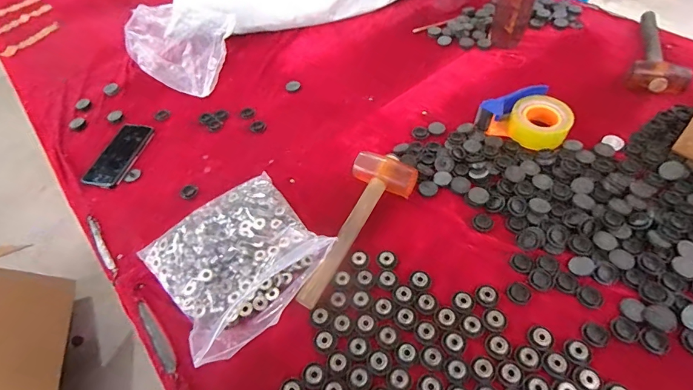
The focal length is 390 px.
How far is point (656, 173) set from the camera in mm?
671

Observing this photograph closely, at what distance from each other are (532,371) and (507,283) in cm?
12.2

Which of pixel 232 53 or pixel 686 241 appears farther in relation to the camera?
pixel 232 53

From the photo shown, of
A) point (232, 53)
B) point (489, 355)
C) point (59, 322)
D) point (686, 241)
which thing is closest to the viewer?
point (489, 355)

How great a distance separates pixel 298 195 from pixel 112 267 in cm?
34.1

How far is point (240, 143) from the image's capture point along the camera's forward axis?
0.810m

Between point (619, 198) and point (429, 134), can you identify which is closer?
point (619, 198)

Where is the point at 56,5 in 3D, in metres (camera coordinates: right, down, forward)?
(-0.961, -0.626, 1.279)

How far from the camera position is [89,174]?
2.544ft

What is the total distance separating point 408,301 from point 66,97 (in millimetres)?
969

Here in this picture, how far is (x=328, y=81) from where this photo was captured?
0.898m

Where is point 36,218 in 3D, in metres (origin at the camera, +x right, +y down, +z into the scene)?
(-1.471, 0.114, 1.837)

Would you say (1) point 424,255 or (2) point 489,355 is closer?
(2) point 489,355

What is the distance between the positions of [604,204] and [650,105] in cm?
30.7

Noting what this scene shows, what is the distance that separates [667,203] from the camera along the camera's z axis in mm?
631

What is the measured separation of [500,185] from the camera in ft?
2.209

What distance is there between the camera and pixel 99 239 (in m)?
0.698

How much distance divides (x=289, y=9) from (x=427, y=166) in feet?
2.031

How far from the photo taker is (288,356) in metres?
0.534

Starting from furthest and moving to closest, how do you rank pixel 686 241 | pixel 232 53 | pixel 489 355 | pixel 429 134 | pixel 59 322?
pixel 59 322, pixel 232 53, pixel 429 134, pixel 686 241, pixel 489 355

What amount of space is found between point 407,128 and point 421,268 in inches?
12.47

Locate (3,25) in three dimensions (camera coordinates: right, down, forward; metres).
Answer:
(-1.089, -0.538, 1.229)

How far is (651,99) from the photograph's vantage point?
0.783 metres
